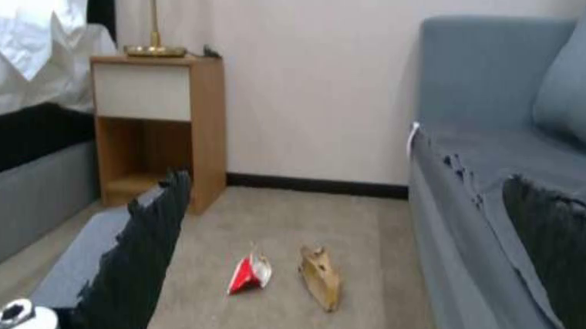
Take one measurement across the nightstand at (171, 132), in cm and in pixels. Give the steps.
Real size ≈ 49.9 cm
Opposite edges: (96, 135), (226, 130)
Size in the image = √((226 − 96)² + (135 − 130)²) = 130 px
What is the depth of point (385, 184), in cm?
166.6
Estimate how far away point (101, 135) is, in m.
1.431
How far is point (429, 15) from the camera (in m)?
1.511
